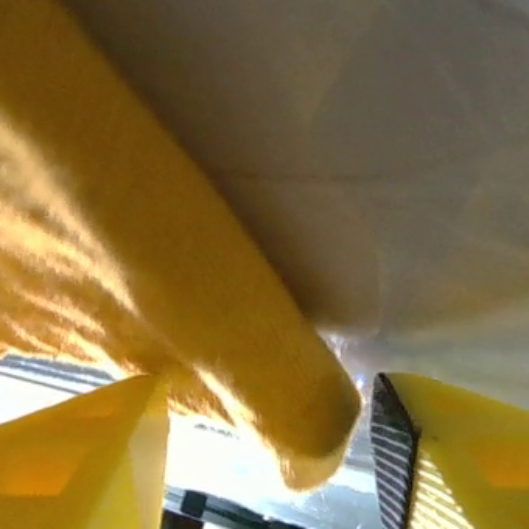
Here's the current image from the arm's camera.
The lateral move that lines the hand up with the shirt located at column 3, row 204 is 3.2 centimeters left.
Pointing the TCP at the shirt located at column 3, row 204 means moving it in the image up.
